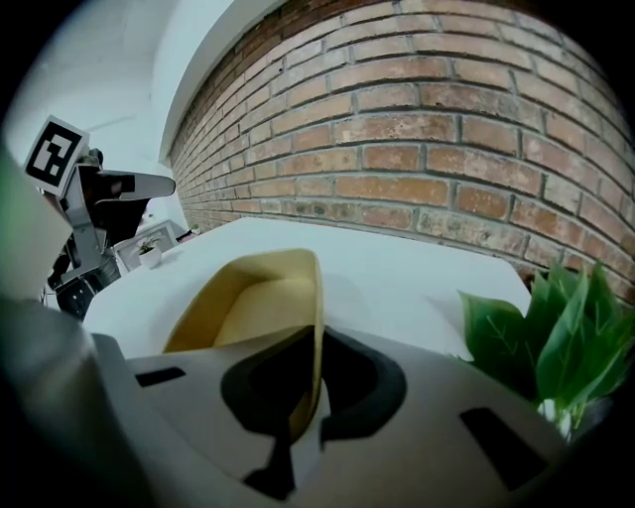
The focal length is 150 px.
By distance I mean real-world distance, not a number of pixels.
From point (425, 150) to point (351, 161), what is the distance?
0.14 metres

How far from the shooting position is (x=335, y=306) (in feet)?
0.52

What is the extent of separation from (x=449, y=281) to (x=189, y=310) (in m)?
0.32

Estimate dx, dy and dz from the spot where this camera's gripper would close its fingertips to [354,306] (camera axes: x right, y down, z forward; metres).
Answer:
(0.048, 0.006, 0.048)

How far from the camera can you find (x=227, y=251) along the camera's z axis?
11.90 inches

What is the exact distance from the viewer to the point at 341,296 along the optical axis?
0.17 meters

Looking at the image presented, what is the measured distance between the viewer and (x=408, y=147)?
0.21 metres

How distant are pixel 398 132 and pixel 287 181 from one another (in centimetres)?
29.5

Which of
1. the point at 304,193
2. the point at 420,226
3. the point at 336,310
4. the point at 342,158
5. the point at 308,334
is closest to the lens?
the point at 308,334

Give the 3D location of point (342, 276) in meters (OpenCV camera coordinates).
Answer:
(0.036, 0.033, 0.201)

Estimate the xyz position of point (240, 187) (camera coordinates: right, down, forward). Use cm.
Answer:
(-30.1, -25.8, 53.0)

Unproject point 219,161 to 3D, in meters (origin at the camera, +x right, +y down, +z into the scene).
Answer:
(-0.437, -0.411, 0.546)

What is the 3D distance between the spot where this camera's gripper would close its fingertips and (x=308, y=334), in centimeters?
1.5

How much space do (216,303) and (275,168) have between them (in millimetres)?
391

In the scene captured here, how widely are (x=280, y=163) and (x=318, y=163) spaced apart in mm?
129

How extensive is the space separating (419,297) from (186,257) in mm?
459

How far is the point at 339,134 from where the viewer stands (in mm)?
260

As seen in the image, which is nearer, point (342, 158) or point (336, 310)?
point (336, 310)

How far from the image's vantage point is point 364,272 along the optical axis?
20.4 cm

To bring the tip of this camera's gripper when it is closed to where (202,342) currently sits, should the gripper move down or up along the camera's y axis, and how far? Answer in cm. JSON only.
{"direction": "down", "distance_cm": 4.4}

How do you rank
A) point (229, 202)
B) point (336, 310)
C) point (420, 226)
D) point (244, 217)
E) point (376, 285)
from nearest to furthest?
point (336, 310) → point (376, 285) → point (420, 226) → point (244, 217) → point (229, 202)

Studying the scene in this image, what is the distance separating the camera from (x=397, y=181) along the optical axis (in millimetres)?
246

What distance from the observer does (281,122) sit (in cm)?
31.4

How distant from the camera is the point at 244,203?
56.3 centimetres

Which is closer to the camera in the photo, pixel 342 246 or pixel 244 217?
pixel 342 246

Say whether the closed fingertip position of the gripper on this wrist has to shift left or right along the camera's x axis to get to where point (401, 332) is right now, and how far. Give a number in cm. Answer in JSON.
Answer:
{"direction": "right", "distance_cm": 8.6}

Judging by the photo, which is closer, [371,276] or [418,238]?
[371,276]
